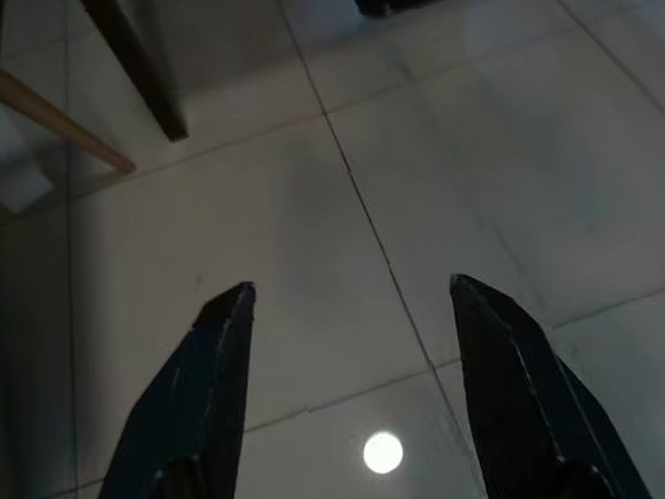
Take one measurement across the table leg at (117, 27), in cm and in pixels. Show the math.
Physical size ~ 4.9 cm
Opposite edges: (102, 37), (128, 22)
Apparent size = sqrt((128 - 102)**2 + (37 - 22)**2) = 30 px
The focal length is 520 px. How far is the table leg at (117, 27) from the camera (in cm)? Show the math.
Distance from the camera = focal length * physical size / apparent size = 520 * 4.9 / 30 = 84.9 cm
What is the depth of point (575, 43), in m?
0.993
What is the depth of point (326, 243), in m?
0.876
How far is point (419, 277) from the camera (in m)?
0.819
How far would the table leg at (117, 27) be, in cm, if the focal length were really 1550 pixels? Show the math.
Distance from the camera = focal length * physical size / apparent size = 1550 * 4.9 / 30 = 253.2 cm
